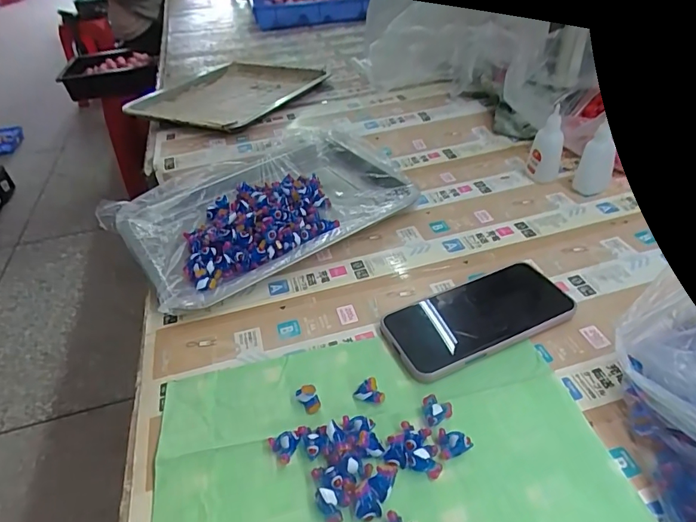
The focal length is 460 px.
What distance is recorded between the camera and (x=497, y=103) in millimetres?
739

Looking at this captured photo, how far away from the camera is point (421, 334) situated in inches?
15.39

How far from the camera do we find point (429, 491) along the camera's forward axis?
0.301 metres

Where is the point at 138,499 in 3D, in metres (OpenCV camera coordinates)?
(-0.142, 0.161, 0.313)

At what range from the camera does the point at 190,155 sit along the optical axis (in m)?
0.681

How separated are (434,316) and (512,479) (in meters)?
0.143

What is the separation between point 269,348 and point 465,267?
0.211 m

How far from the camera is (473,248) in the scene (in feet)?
1.629

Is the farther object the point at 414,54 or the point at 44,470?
the point at 44,470

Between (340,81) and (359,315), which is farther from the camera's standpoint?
(340,81)

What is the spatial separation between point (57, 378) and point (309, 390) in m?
1.360

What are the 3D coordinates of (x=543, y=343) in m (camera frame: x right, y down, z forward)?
(0.165, 0.070, 0.389)

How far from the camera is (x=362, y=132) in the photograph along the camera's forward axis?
70.8 centimetres

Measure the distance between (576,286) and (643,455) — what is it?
0.169 m

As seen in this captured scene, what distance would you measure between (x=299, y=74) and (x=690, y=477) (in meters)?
0.927

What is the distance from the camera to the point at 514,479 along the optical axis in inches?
11.99

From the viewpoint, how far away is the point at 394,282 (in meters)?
0.461

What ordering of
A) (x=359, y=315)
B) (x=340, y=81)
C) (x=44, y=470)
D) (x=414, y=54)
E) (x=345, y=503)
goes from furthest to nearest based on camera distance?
(x=44, y=470) > (x=340, y=81) > (x=414, y=54) > (x=359, y=315) > (x=345, y=503)

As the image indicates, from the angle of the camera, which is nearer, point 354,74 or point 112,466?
point 354,74

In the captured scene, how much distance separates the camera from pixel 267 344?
1.337 ft

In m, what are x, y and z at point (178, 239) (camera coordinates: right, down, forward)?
(-0.192, -0.025, 0.525)

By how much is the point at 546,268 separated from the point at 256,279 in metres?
0.287

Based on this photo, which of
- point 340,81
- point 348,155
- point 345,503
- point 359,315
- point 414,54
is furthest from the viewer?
point 340,81
